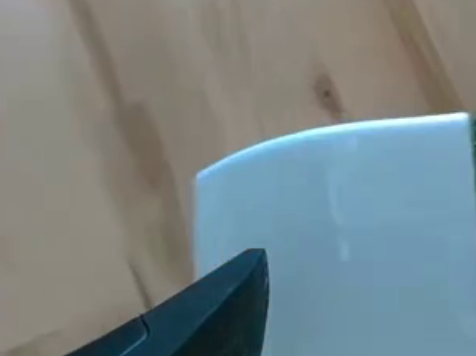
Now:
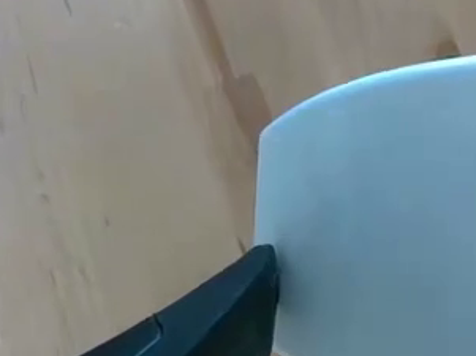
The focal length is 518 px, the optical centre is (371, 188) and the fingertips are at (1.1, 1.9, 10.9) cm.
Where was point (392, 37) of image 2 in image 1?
[277, 74]
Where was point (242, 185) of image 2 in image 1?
[135, 209]
